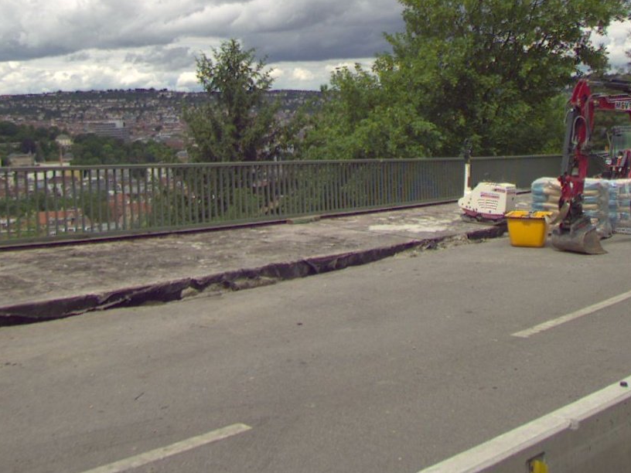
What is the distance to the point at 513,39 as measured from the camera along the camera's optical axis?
26585 millimetres

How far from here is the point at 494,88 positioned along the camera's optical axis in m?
25.7

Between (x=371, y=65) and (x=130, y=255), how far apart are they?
20.2 m

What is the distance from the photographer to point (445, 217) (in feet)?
49.6

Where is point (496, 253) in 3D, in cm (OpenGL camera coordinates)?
(256, -21, -1129)

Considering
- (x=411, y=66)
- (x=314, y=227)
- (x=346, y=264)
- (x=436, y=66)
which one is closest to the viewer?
(x=346, y=264)

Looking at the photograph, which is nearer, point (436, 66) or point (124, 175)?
point (124, 175)

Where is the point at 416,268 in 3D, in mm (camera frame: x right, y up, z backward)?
(1235, -368, -9760)

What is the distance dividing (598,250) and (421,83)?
48.9 feet

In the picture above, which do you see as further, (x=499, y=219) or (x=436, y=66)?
(x=436, y=66)

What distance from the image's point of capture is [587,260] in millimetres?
10636

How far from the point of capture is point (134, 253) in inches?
388

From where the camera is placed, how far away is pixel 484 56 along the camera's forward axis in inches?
997

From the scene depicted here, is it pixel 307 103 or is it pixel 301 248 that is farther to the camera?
pixel 307 103

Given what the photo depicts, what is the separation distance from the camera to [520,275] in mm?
9407

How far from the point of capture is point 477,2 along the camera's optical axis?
91.4ft

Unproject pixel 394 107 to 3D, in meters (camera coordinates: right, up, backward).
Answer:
(2.41, 3.81, -23.33)

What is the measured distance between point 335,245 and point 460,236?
281 centimetres

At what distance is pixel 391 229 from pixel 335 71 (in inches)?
593

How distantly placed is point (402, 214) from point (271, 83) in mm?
18099

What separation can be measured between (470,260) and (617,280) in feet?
6.74

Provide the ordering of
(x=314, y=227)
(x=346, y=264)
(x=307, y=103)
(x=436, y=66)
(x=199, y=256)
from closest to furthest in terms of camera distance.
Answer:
(x=199, y=256)
(x=346, y=264)
(x=314, y=227)
(x=436, y=66)
(x=307, y=103)

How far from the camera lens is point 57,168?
1024 centimetres
